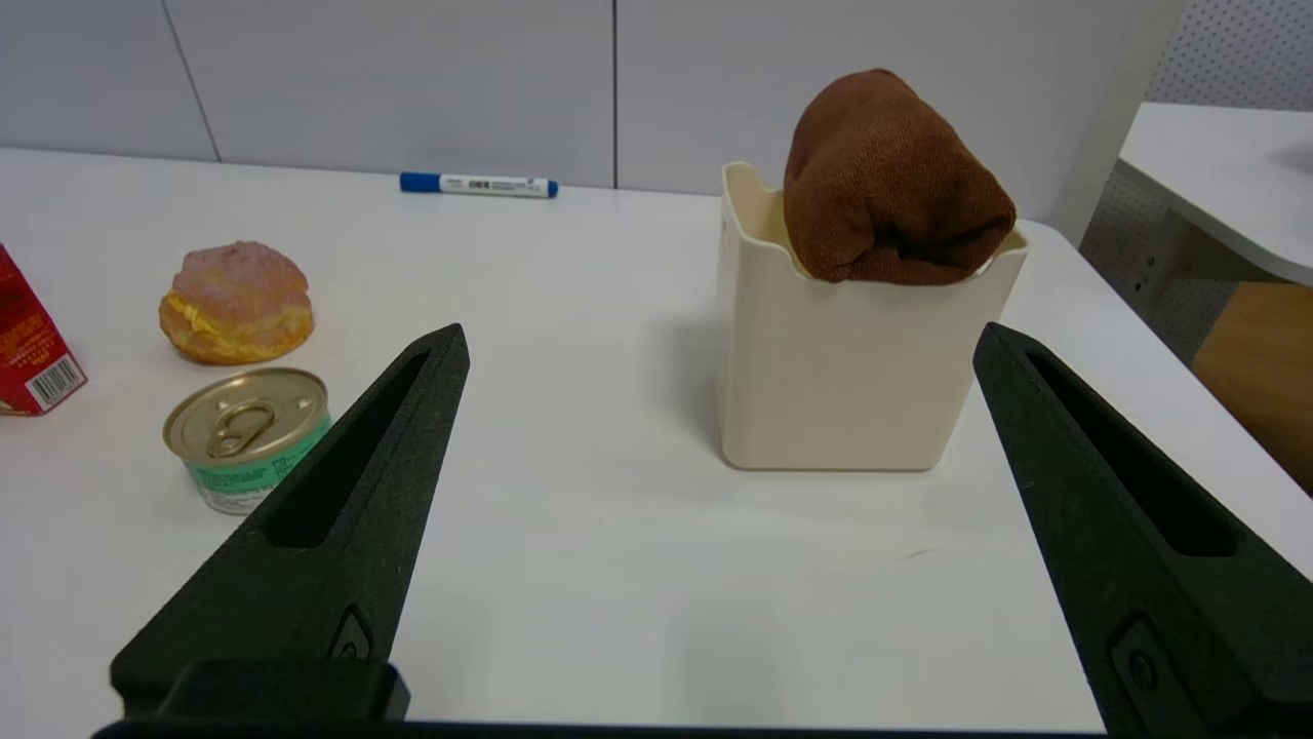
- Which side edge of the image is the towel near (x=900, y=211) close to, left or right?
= right
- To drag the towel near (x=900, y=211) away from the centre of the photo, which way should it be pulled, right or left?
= right
